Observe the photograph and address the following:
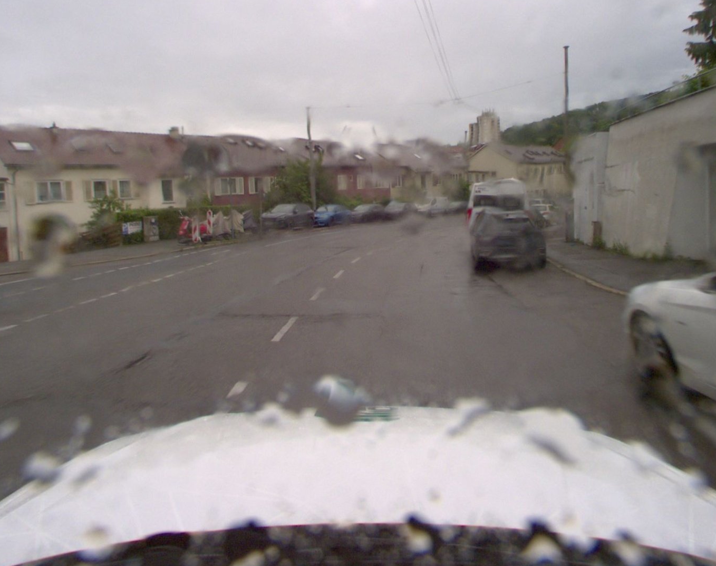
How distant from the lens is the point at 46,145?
109 ft

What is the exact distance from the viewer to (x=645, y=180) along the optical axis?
13.7 metres

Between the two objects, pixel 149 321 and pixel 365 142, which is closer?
pixel 149 321

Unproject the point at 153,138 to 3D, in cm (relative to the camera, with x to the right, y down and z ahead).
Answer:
(-1690, -1177, 4066)

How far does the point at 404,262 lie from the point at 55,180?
1069 inches

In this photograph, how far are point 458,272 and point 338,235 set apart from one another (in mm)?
14887

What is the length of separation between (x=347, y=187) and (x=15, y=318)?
46.0 metres

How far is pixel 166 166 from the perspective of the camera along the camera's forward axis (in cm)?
3720

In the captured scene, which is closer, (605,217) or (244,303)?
(244,303)

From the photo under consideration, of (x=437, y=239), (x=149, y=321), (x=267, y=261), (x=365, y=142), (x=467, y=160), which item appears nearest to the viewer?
(x=149, y=321)

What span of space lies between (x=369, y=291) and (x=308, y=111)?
2917cm

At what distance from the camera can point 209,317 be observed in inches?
306

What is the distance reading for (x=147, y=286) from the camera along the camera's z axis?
10782 millimetres

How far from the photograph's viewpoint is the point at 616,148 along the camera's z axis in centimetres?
1625

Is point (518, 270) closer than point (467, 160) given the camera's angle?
Yes

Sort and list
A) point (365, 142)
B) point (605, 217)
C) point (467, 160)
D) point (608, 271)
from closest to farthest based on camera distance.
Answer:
point (608, 271)
point (605, 217)
point (365, 142)
point (467, 160)

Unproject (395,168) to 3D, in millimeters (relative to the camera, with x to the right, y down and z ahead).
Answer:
(4273, -13052, 57604)

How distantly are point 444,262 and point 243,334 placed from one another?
32.5 feet

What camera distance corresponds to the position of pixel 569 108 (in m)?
29.1

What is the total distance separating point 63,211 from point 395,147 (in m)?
40.4

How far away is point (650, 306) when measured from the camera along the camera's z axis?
439cm

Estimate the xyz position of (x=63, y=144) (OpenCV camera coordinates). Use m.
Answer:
(-20.45, -9.46, 34.22)

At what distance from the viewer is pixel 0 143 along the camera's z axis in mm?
31328
